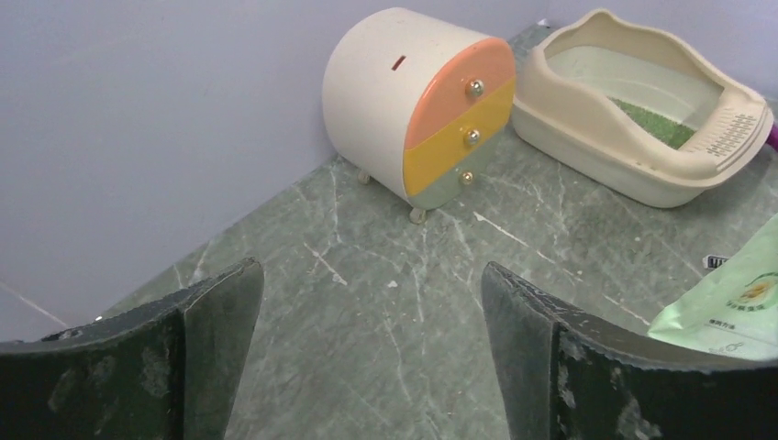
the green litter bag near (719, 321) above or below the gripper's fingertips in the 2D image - below
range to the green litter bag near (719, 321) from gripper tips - 36.3 cm
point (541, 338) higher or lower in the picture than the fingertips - lower
